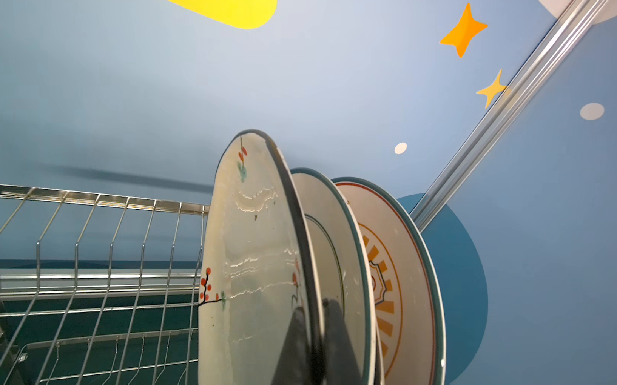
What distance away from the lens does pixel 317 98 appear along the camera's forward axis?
1.250 feet

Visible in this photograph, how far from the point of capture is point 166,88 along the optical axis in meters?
0.314

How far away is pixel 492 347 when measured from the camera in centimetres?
49.0

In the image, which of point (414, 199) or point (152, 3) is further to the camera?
point (414, 199)

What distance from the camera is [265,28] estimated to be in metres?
0.301

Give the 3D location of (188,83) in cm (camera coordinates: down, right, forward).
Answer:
(-13.1, -15.3, 31.8)

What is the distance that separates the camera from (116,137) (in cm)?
33.3

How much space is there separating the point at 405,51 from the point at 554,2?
0.245 m

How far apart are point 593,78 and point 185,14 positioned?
0.601 metres

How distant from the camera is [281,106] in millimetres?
373

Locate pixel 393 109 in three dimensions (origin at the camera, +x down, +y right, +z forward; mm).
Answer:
(-135, 148, 437)

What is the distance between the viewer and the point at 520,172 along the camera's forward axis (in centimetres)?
47.7

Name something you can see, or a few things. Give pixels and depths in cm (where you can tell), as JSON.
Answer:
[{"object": "ringed plate", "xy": [338, 264]}, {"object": "sunburst plate", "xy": [392, 299], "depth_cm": 18.3}, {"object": "berry plate", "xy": [251, 258]}]

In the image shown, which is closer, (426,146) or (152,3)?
(152,3)

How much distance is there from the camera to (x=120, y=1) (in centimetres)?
25.0

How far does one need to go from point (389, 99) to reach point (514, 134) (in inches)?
10.80

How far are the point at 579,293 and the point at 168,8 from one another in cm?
65.9

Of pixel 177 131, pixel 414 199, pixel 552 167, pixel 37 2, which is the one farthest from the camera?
pixel 414 199
